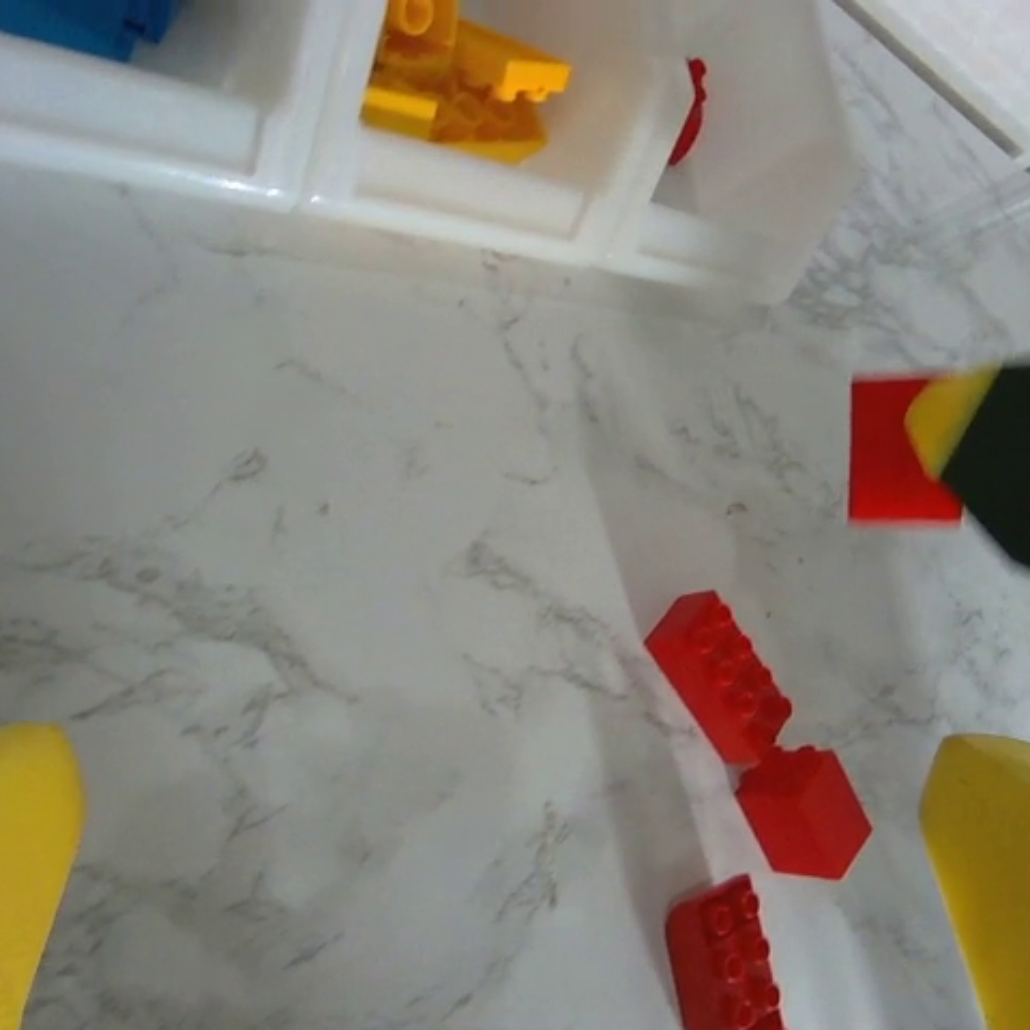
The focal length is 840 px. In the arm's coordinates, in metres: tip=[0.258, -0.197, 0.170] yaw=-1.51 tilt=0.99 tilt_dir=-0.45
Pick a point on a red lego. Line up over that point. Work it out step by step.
Red lego: at (803, 810)
Spot straight below the gripper: (139, 766)
Error right in the image: about 0.234 m
Error up in the image: about -0.012 m
Image right, in the arm's axes = (cos(yaw), sin(yaw)) = (cos(-1.51), sin(-1.51)) = (0.061, -0.998)
Image up, in the arm's axes = (-sin(yaw), cos(yaw)) = (0.998, 0.061)
Move = error right * image right + error up * image up = 0.234 * (0.061, -0.998) + (-0.012) * (0.998, 0.061) = (0.002, -0.234) m
Goal = tip + move = (0.258, -0.197) + (0.002, -0.234) = (0.260, -0.431) m
Length of the move = sqrt(0.002^2 + (-0.234)^2) = 0.234 m
Lined up before the move (within 0.02 m)? 0.234 >= 0.02, so no
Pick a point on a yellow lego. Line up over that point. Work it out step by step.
Yellow lego: at (492, 63)
Spot straight below the gripper: (139, 766)
Error right in the image: about 0.073 m
Error up in the image: about 0.236 m
Image right, in the arm's axes = (cos(yaw), sin(yaw)) = (cos(-1.51), sin(-1.51)) = (0.061, -0.998)
Image up, in the arm's axes = (-sin(yaw), cos(yaw)) = (0.998, 0.061)
Move = error right * image right + error up * image up = 0.073 * (0.061, -0.998) + 0.236 * (0.998, 0.061) = (0.240, -0.058) m
Goal = tip + move = (0.258, -0.197) + (0.240, -0.058) = (0.498, -0.255) m
Length of the move = sqrt(0.240^2 + (-0.058)^2) = 0.247 m
Lined up before the move (within 0.02 m)? 0.247 >= 0.02, so no
